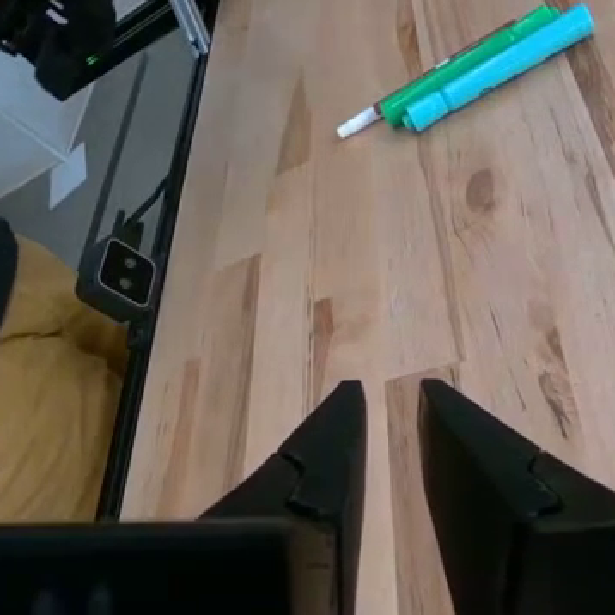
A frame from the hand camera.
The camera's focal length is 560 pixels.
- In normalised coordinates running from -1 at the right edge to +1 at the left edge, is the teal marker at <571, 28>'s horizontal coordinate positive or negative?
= negative
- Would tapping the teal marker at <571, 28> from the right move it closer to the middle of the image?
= yes
